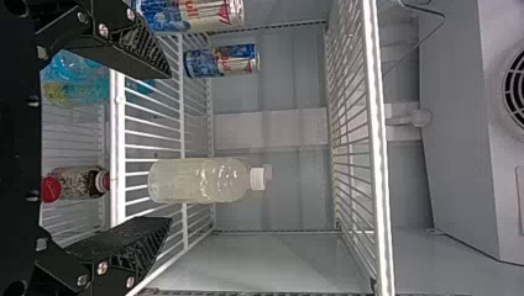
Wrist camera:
the white-capped bottle width estimate (cm) = 5.7
the white-capped bottle real-world length (cm) = 14.8
the white-capped bottle distance from viewpoint (cm) = 33.7
